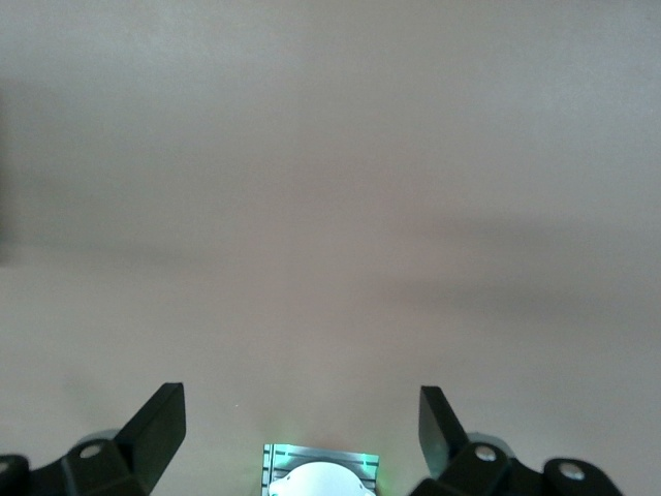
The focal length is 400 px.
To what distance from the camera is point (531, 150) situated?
50.3 centimetres

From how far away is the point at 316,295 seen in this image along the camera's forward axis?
1.899 feet

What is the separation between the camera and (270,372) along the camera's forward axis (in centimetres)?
62.5

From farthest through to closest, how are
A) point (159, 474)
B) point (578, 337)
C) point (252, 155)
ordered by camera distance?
point (578, 337) > point (252, 155) > point (159, 474)

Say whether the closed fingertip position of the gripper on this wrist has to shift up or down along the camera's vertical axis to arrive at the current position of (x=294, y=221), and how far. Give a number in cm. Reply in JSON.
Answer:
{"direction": "up", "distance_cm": 9.8}

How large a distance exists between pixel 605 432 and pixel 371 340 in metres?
0.416

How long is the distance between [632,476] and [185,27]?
0.955m

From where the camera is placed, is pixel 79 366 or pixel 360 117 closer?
pixel 360 117

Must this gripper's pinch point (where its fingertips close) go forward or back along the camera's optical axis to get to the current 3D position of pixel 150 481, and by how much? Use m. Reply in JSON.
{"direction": "back", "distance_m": 0.042}

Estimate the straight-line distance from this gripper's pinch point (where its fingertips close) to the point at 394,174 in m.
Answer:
0.399

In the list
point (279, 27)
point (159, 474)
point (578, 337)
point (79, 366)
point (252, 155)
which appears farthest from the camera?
point (79, 366)

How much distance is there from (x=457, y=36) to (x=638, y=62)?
217mm

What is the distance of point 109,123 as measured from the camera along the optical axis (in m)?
0.510

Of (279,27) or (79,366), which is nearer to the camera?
(279,27)

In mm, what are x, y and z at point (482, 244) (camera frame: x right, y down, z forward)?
(205, -7, 545)

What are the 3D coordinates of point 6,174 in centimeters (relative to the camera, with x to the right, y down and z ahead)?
(-44.2, -10.2, 53.7)

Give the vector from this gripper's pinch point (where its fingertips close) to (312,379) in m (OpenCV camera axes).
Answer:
(-0.022, 0.144, 0.462)

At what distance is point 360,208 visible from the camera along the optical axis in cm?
53.5

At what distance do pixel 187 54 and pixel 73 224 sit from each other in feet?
0.939

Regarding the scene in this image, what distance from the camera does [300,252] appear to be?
21.99 inches

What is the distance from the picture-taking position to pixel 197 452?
683 millimetres

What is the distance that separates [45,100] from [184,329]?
1.165 ft

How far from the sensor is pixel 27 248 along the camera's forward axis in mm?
571

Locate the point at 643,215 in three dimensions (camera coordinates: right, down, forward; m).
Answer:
(0.412, -0.045, 0.524)

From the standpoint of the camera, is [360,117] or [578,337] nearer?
[360,117]

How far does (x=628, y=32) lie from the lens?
0.457m

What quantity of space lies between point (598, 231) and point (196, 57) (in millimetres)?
566
